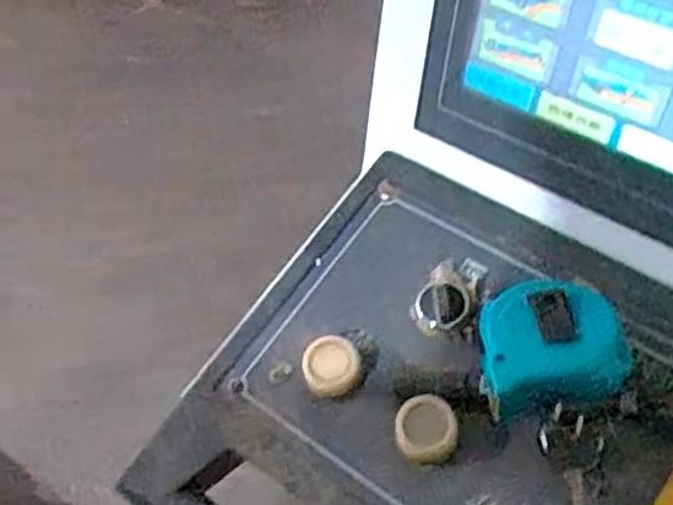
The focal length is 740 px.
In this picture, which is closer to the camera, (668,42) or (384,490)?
(668,42)

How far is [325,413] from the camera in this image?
38.5cm

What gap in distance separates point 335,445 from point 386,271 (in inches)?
3.92

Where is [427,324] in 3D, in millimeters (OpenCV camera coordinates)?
(48, 38, 393)

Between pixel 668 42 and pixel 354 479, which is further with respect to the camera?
pixel 354 479

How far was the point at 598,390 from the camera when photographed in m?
0.340

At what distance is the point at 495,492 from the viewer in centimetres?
35.0

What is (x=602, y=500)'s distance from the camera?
336 millimetres

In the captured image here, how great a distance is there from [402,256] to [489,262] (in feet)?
0.162

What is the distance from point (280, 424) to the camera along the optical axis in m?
0.392

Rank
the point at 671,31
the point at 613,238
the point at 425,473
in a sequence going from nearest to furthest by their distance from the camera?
the point at 671,31 < the point at 425,473 < the point at 613,238

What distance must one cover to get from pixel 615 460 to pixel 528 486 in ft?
0.136

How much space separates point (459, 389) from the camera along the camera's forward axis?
0.368m

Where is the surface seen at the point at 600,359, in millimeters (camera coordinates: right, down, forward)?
(121, 49, 338)

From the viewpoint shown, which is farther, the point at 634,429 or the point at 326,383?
the point at 326,383

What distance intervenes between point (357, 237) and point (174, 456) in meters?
0.157

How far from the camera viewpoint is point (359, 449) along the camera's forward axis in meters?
0.374

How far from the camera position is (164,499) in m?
0.394

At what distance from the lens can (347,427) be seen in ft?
1.248

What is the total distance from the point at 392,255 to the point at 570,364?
125 mm

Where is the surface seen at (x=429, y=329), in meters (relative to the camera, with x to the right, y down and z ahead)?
(0.049, 0.041, 0.392)

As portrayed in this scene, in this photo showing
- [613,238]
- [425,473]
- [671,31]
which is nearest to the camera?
[671,31]

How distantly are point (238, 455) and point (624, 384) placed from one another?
198 mm
